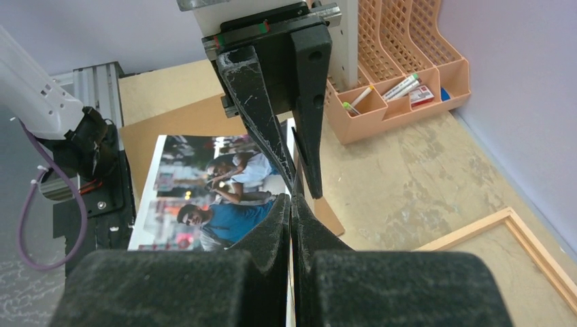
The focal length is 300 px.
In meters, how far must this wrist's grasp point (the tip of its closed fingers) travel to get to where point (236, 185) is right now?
0.416

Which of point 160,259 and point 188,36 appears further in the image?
point 188,36

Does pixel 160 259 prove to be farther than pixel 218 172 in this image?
No

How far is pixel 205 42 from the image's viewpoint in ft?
0.529

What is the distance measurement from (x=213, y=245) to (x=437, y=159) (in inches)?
18.75

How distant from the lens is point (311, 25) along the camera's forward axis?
0.160 m

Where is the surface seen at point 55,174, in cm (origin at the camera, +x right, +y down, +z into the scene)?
(-44.1, 1.1, 53.9)

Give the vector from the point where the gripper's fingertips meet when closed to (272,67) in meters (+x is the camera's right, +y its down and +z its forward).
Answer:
(-0.011, -0.076, 0.029)

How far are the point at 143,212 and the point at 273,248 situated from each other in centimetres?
51.9

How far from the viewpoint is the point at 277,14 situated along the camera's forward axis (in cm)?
16.2

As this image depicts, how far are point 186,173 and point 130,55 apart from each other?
1.213ft

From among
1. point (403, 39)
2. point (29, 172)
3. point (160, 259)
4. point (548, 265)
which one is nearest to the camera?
point (160, 259)

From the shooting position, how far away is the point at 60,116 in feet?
1.363

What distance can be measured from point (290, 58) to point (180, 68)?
0.633 metres

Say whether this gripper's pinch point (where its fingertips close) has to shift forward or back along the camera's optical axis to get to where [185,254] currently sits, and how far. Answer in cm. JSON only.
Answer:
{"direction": "back", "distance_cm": 11.5}

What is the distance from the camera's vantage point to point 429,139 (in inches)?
25.23

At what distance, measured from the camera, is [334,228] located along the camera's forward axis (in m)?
0.527

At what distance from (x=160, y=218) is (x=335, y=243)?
0.505 m

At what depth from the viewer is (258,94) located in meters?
0.174

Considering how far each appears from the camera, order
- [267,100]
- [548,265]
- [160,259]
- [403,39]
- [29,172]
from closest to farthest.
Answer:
[160,259]
[267,100]
[548,265]
[29,172]
[403,39]

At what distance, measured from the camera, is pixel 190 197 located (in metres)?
0.544

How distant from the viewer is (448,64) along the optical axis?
63.7cm

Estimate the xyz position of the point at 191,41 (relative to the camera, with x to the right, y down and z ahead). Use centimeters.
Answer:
(-25.6, -31.8, 73.3)

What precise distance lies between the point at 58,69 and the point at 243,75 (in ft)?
2.468

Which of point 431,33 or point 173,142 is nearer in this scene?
point 173,142

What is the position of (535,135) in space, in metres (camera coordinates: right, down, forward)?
(0.461, -0.063, 0.557)

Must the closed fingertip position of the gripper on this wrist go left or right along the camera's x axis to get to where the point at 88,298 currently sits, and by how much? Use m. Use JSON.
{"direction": "left", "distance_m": 0.020}
